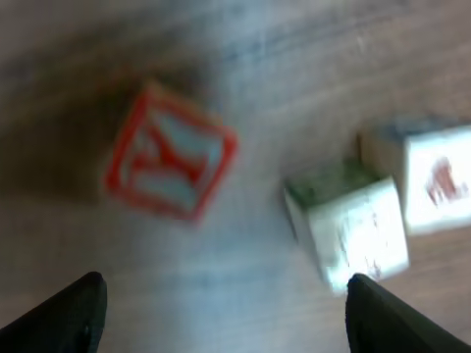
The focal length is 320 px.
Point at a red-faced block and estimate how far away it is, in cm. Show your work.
Location: (176, 148)
Opposite edges: (121, 132), (219, 183)
Apparent size = √((219 − 121)² + (183 − 132)²) = 110 px
Real size ≈ 3.0 cm
Depth = focal length × real size ÷ apparent size = 320 × 3.0 ÷ 110 = 8.7 cm
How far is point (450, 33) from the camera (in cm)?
11.5
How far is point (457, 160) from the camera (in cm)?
9.7
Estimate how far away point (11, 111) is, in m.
0.104
